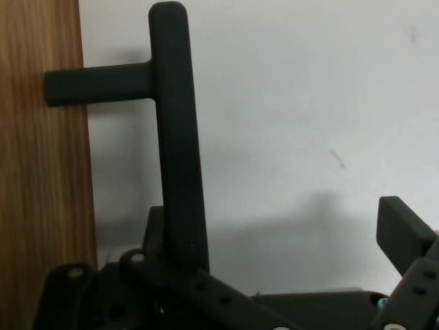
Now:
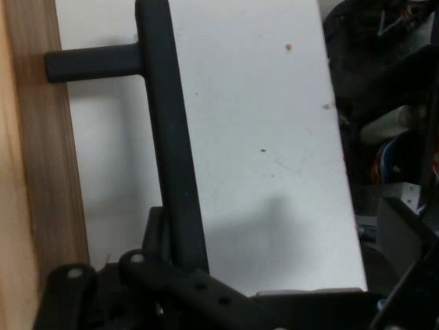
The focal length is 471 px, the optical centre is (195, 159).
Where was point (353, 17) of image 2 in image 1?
out of view
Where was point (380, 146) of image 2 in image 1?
out of view
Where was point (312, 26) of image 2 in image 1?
out of view
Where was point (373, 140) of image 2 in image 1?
out of view
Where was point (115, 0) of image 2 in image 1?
out of view
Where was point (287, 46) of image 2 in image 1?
out of view
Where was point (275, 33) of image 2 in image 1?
out of view
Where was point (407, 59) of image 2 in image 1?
out of view
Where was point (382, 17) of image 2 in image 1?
out of view
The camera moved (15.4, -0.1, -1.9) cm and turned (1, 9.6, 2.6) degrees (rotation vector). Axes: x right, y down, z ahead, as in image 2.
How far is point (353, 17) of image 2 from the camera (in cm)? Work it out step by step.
Same point in image 1: out of view, so can't triangulate
Depth: about 69.3 cm
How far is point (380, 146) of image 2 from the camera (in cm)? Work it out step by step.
Same point in image 1: out of view, so can't triangulate
Depth: about 65.3 cm
